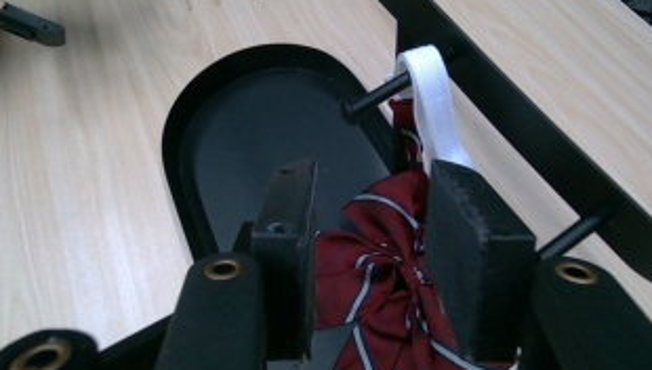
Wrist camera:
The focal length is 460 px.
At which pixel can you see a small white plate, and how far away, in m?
I don't see any small white plate in this image.
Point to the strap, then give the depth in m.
(430, 104), 0.14m
